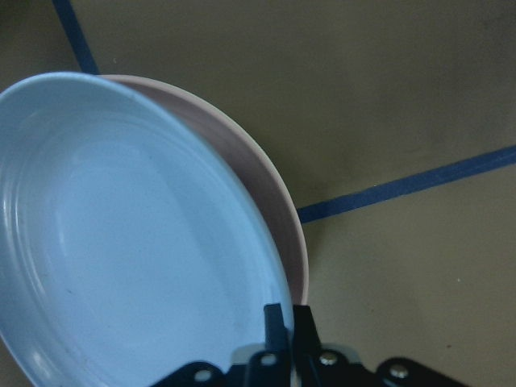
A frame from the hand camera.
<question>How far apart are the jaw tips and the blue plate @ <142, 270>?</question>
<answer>The distance separating the blue plate @ <142, 270> from the fingertips is 4.0 inches.</answer>
